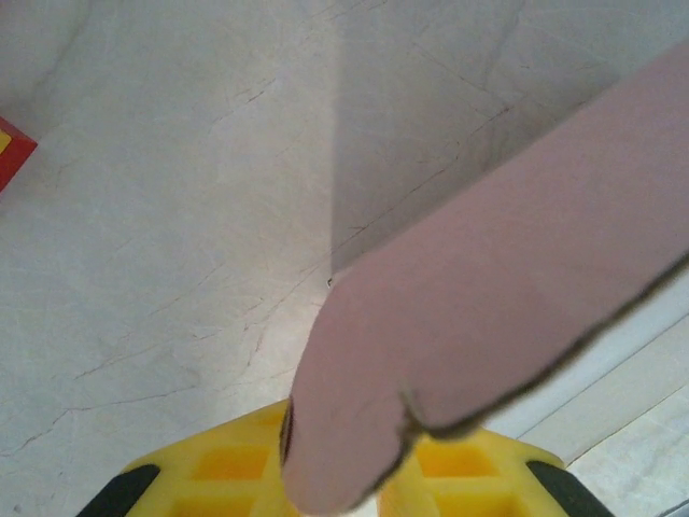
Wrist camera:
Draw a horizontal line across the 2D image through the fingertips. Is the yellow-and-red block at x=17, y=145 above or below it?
Above
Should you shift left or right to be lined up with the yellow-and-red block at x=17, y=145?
Left
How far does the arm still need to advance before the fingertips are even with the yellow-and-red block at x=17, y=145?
106 mm
